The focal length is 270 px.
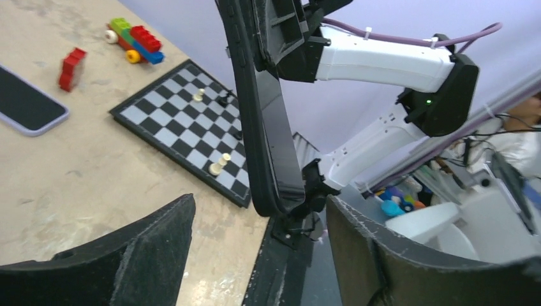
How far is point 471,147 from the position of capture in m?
0.773

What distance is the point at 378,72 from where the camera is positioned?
14.34 inches

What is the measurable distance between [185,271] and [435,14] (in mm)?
736

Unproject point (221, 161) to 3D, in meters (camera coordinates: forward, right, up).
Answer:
(0.536, -0.105, -0.012)

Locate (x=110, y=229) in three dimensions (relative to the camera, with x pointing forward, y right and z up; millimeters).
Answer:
(399, -242, -109)

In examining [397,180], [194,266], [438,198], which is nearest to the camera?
[194,266]

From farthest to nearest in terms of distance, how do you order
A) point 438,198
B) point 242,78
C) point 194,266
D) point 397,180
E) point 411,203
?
point 438,198 > point 411,203 > point 397,180 > point 194,266 > point 242,78

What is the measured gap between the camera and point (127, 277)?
3.10 inches

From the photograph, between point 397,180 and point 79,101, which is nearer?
point 79,101

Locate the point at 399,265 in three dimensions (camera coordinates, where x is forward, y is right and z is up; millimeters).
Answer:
(64, 29, -26)

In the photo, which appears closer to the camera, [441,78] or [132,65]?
[441,78]

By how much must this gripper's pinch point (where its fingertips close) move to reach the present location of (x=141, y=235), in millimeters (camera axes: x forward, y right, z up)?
(-60, -35, -2)

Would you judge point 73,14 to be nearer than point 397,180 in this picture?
Yes

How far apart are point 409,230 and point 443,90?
1.879 ft

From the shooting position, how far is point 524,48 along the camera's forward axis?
0.612 m

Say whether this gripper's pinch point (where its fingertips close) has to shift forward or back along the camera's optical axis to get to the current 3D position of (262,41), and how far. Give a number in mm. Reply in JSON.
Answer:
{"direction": "forward", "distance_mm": 31}

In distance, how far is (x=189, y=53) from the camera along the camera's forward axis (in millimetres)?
790

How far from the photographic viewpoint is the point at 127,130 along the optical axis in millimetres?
513

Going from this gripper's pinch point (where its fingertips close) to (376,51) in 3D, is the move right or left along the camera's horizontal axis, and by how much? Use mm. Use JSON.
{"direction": "right", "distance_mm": 137}

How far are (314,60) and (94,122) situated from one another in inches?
15.69

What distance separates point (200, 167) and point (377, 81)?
356 millimetres

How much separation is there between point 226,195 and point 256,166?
0.431 m

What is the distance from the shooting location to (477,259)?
3.883ft

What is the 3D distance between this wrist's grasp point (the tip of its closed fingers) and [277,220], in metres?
0.469

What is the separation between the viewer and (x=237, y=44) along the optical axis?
14.9 centimetres

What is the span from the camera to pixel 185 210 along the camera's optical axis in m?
0.130

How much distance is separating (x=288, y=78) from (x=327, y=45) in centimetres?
6.1
